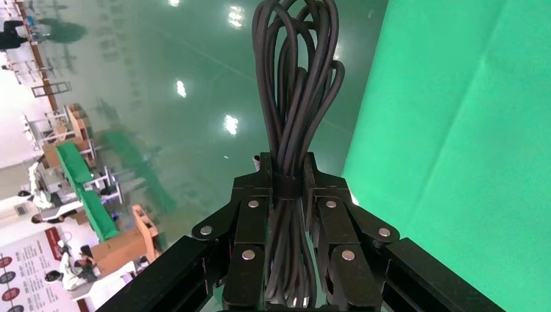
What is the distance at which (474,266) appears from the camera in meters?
0.398

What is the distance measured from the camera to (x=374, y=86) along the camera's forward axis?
414 millimetres

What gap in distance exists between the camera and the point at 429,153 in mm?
391

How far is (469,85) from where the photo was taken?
333 mm

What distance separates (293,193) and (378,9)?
309 millimetres

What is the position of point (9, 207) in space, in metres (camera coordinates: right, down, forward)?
(-4.868, 0.936, 5.706)

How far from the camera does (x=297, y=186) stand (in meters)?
0.155

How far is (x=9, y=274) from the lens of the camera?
519.9 centimetres

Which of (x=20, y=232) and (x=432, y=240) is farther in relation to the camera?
(x=20, y=232)

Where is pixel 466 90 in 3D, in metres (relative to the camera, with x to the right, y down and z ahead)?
(0.200, -0.068, 0.337)

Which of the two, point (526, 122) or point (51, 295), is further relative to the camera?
point (51, 295)

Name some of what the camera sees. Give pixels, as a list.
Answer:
- cable [296, 72]

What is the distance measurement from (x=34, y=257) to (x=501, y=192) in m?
6.960

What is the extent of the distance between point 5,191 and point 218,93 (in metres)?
7.085

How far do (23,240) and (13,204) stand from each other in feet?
2.370

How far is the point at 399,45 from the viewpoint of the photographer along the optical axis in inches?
14.58

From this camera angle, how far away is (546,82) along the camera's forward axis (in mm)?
288

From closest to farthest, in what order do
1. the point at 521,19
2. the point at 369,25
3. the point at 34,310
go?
the point at 521,19 < the point at 369,25 < the point at 34,310
